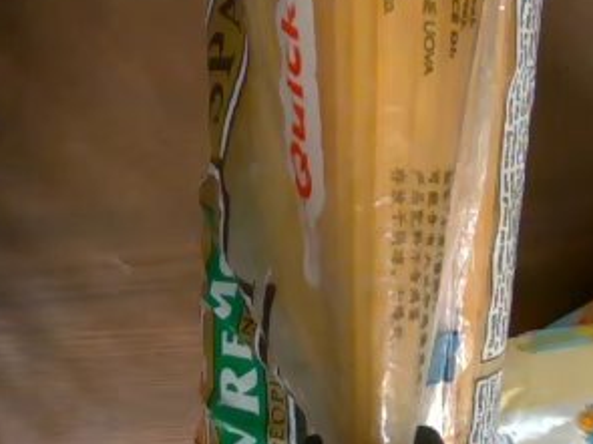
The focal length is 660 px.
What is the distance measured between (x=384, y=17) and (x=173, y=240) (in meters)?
0.20

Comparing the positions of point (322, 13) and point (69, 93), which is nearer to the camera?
point (322, 13)

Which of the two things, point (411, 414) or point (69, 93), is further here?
point (69, 93)

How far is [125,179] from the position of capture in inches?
10.01

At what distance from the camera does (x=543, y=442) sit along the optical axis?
20.4 cm

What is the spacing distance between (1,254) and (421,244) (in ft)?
0.73

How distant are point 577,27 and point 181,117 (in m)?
0.15

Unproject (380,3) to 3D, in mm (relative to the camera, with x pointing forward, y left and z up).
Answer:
(74, -10, 25)

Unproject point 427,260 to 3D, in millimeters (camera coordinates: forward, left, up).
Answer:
(79, -16, -5)

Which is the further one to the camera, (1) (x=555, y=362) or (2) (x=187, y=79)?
(2) (x=187, y=79)

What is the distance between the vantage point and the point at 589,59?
0.792 feet

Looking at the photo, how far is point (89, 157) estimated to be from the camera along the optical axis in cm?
25.3

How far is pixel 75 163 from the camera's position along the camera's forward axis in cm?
25.3

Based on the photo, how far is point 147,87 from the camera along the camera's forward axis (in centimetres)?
24.7

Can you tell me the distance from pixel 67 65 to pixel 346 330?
0.657ft

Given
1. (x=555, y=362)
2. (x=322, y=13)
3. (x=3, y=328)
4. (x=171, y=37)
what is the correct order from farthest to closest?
(x=3, y=328) > (x=171, y=37) > (x=555, y=362) > (x=322, y=13)

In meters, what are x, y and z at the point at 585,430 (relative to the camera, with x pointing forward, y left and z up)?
(0.203, -0.095, -0.069)

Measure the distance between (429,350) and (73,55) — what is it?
0.672ft

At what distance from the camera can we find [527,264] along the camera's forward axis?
0.26 m

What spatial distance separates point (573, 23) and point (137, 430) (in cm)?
23.7

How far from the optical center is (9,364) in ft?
0.89

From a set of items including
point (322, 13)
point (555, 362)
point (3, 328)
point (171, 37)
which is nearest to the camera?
point (322, 13)

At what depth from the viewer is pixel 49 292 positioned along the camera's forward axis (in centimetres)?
26.3
